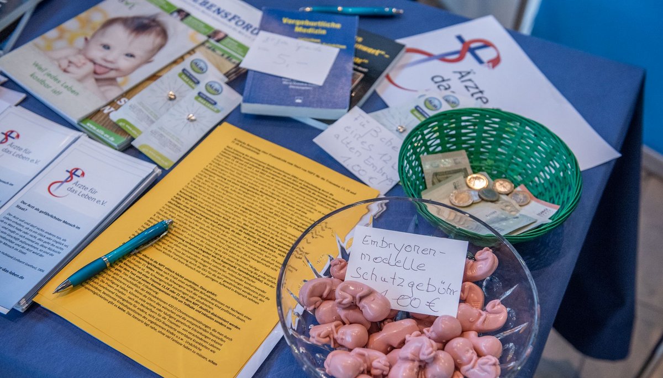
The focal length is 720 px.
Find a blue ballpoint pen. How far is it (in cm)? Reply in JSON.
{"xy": [116, 255], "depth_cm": 74.2}
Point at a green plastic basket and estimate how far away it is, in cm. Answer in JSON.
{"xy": [496, 158], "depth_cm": 84.4}
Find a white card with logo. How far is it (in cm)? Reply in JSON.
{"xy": [490, 81], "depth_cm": 94.2}
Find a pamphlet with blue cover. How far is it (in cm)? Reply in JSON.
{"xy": [299, 91], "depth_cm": 89.0}
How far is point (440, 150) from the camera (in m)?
0.848
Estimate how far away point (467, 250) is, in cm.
70.3
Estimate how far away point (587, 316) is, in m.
1.015
